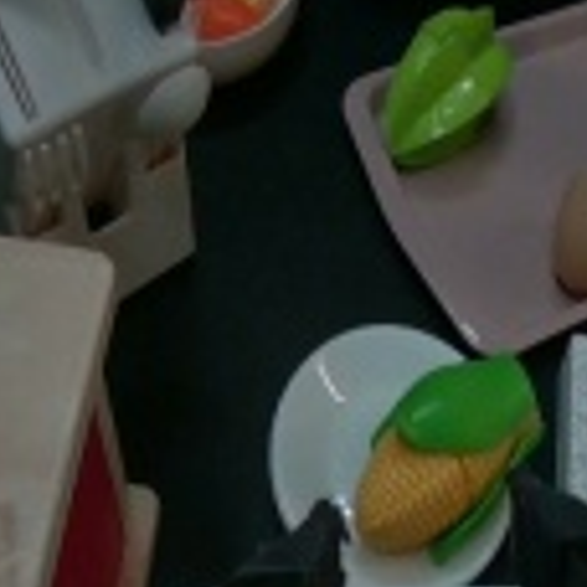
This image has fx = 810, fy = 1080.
Prompt: Compute the depth of the green vegetable near (440, 84) in camera coordinates.
Response: 453 mm

Prompt: What's the distance to the knife block near (43, 2) from the camera position?
Response: 333 mm

Prompt: Along the viewing direction, how far away is the pink plate near (527, 198)?
Response: 460 mm

Prompt: Judging from the image, how far is the knife block near (43, 2) from the pink plate near (527, 198)?
Response: 264 mm

